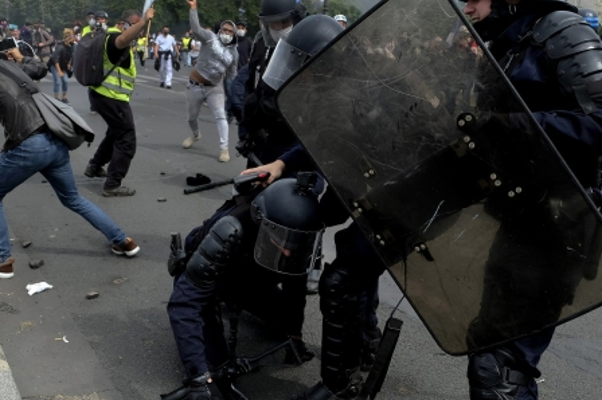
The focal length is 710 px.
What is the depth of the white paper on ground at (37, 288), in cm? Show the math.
Opposite edges: (27, 294), (52, 285)
Real size ≈ 15.7 cm
Size in pixels = sqrt((52 - 27)^2 + (294 - 285)^2) = 27 px
Distance from the camera = focal length * real size / size in pixels = 710 * 15.7 / 27 = 412.9 cm
